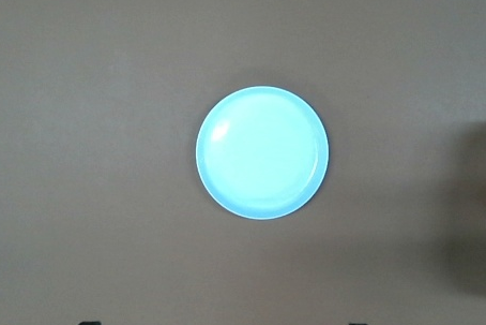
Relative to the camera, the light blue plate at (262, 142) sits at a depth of 23 inches.
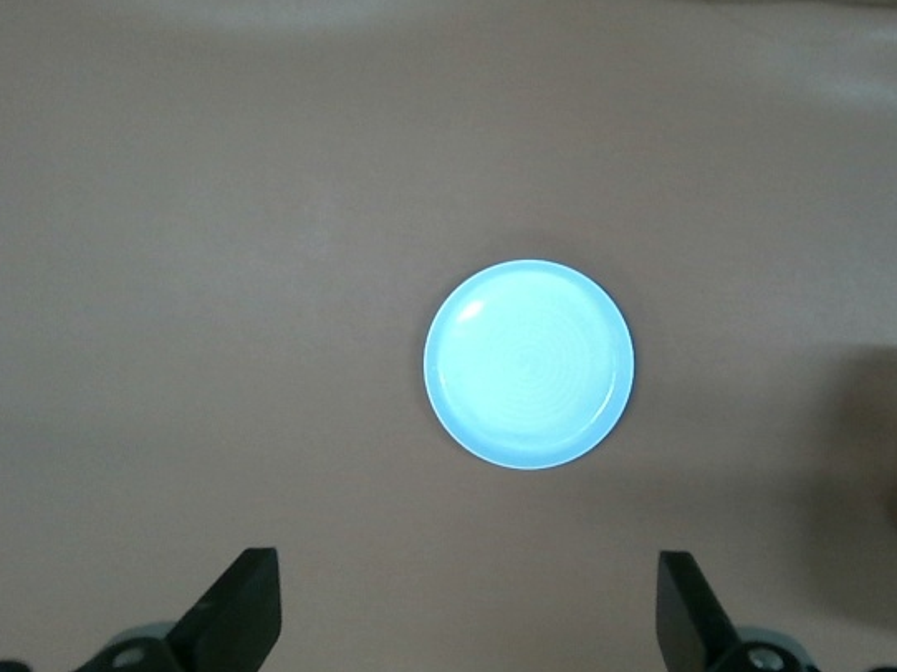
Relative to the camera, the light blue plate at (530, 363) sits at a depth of 23 inches.
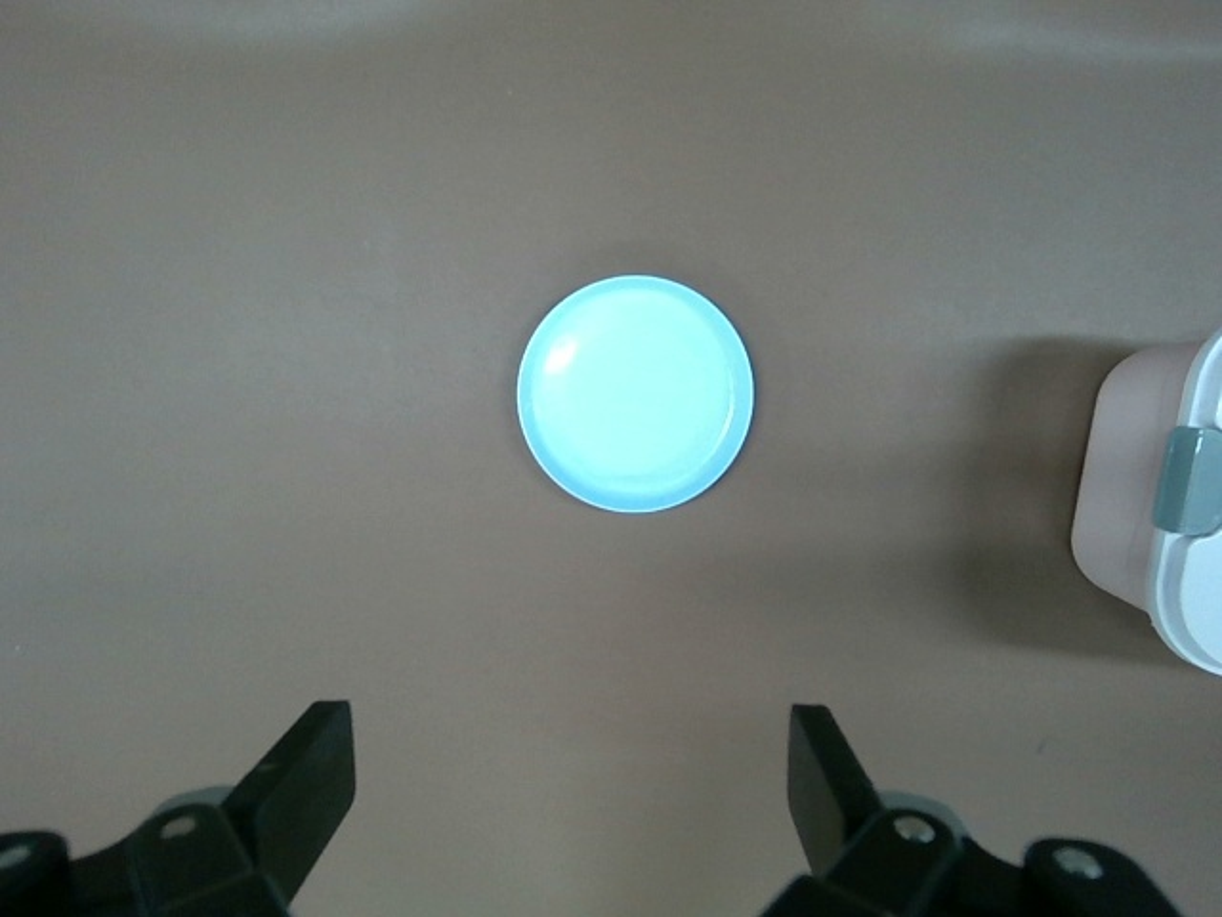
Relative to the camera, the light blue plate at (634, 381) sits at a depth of 23 inches.
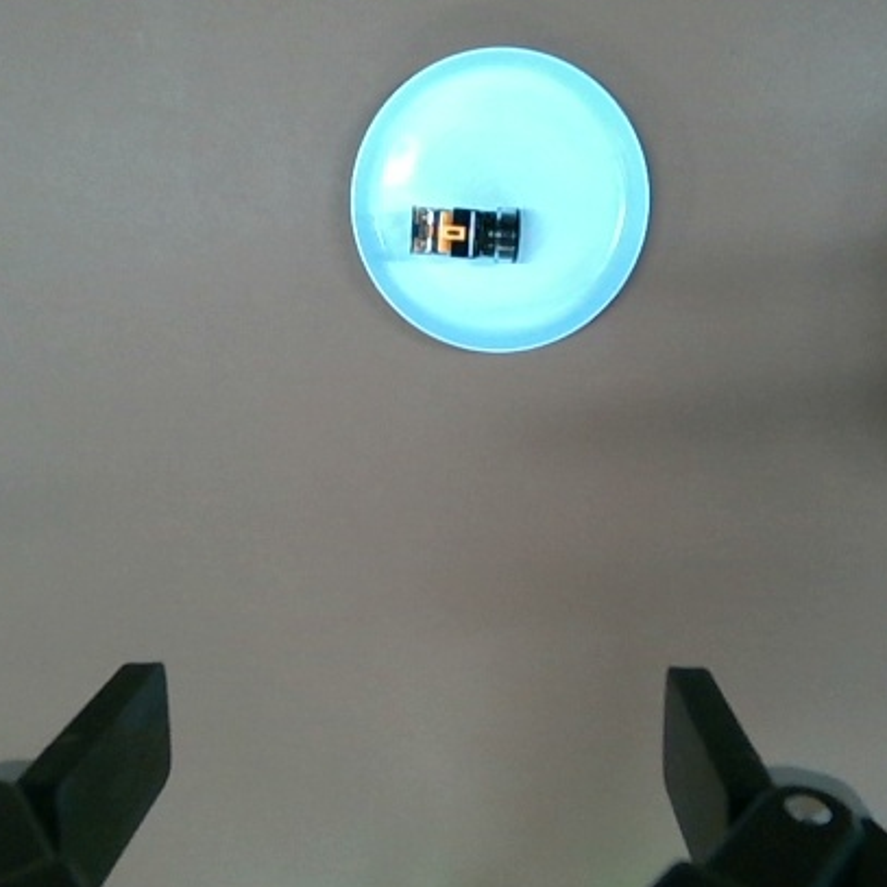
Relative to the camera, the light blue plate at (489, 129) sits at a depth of 21 inches.
